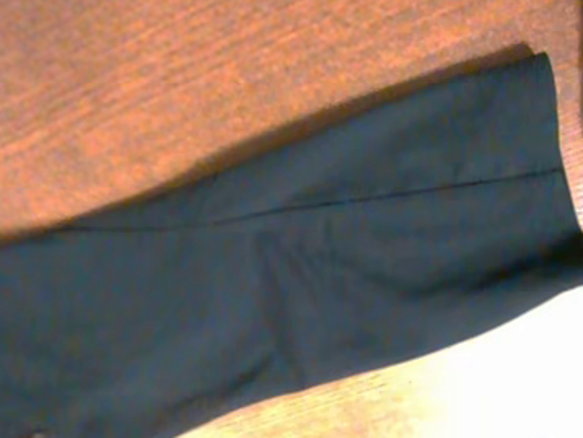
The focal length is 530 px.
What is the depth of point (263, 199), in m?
0.290
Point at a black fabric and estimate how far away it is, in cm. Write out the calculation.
Pixel: (235, 290)
Opposite edges: (130, 205), (197, 423)
Size in the image = √((197 − 130)² + (423 − 205)²) = 228 px
True size ≈ 13.7 cm
Distance = focal length × true size ÷ size in the image = 530 × 13.7 ÷ 228 = 31.8 cm
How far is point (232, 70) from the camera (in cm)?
27.8
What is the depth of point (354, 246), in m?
0.289
